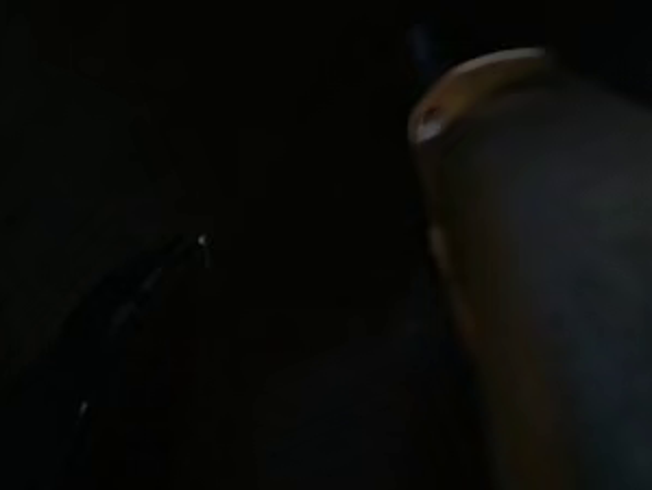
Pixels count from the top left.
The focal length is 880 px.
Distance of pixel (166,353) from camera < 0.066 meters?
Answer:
no
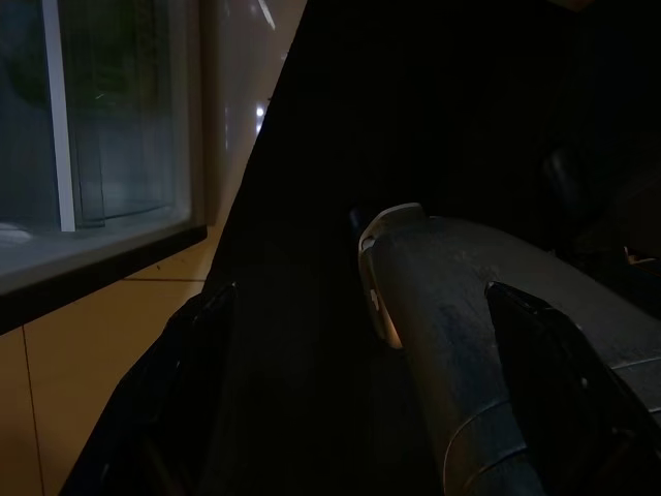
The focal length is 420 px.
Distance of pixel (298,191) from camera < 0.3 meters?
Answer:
no
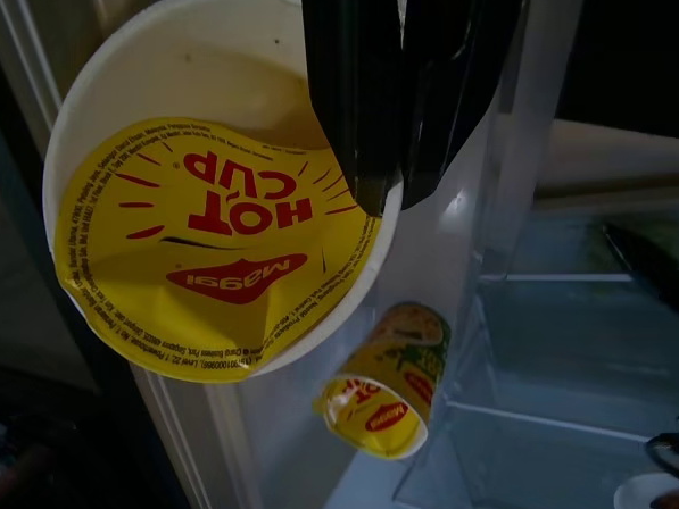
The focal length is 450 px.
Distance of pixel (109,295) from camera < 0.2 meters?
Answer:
yes
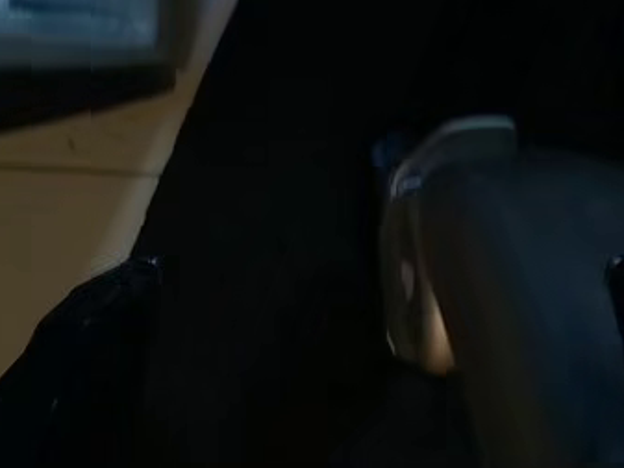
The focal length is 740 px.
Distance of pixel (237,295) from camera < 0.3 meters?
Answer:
no
